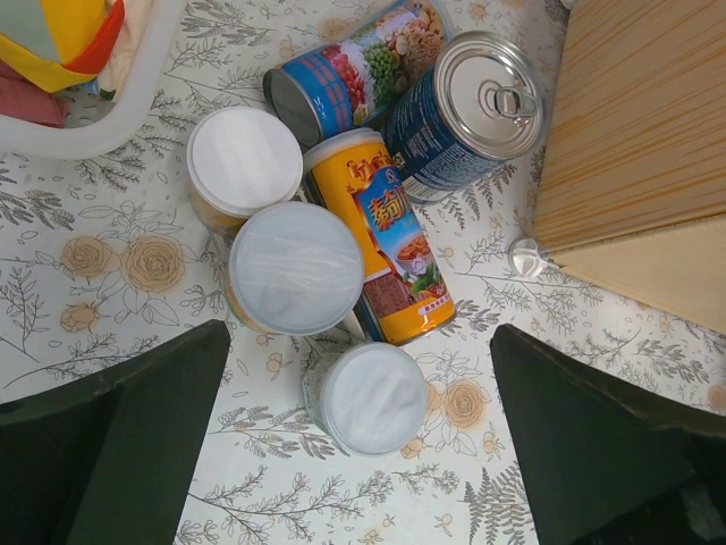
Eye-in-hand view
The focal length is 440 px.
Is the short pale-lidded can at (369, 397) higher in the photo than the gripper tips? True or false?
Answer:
False
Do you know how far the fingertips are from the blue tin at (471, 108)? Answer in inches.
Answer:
7.4 inches
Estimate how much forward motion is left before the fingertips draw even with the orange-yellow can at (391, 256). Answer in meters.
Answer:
0.116 meters
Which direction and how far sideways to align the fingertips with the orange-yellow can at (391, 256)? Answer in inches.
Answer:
Right 0.8 inches
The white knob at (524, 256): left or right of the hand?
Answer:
Right
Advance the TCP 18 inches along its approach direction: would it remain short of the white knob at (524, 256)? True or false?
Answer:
False
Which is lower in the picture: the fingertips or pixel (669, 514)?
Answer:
Pixel (669, 514)
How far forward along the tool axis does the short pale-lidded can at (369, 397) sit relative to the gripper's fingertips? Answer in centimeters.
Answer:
3.3 centimeters
